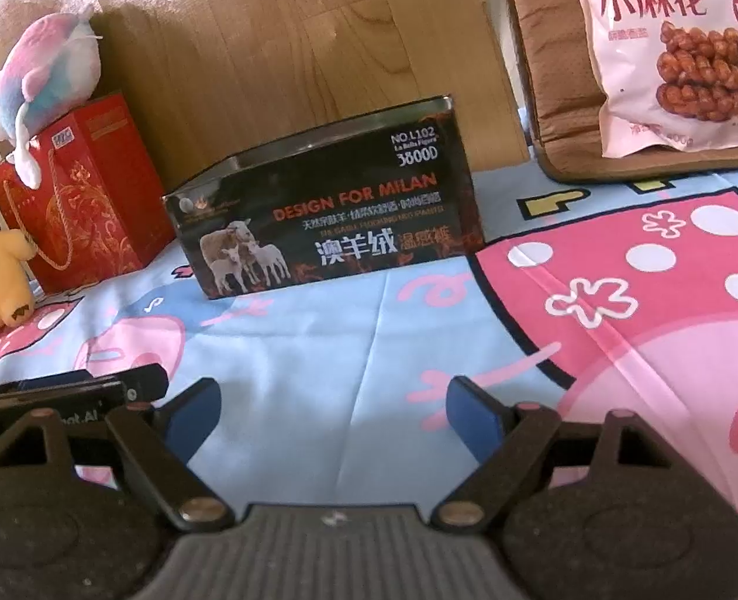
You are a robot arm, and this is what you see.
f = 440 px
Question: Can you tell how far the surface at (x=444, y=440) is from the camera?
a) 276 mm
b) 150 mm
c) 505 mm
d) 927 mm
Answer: b

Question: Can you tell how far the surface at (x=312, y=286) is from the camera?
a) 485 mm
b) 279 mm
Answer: b

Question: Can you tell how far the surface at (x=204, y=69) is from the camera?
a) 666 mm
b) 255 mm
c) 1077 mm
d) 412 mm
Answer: d

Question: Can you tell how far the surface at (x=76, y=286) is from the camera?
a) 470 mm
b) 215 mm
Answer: a

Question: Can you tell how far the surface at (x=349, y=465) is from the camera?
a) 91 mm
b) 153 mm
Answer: b

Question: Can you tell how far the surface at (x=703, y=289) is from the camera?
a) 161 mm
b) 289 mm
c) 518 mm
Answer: a

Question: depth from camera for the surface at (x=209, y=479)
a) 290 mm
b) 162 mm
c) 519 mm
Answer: b

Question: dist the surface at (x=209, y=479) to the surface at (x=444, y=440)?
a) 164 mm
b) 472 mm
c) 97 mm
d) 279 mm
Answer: c

